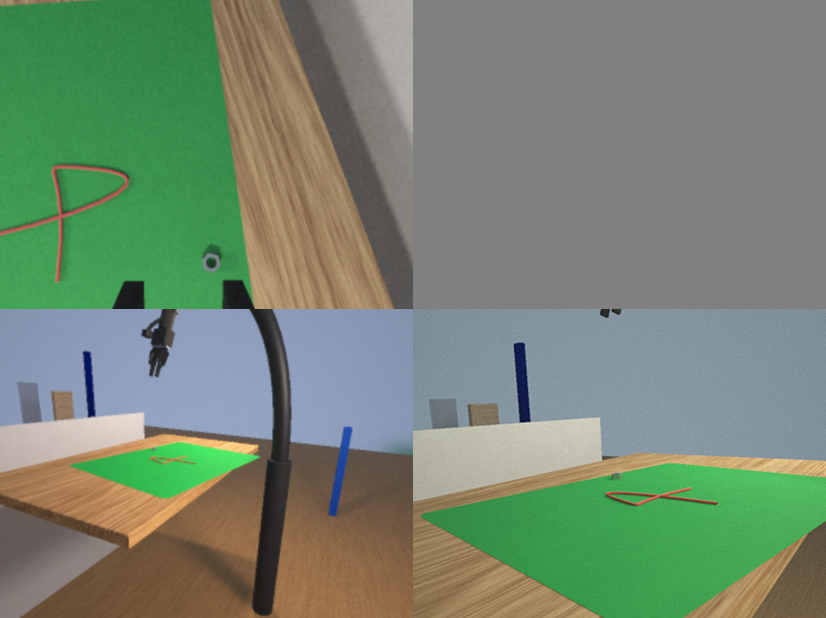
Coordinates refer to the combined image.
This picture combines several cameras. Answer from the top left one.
- left/right distance from the fingertips to the nut at <216, 264>
- Right by 4 centimeters.
- The nut at <216, 264>: how far in front of the fingers, along the direction the hand points?
- 27 centimeters.
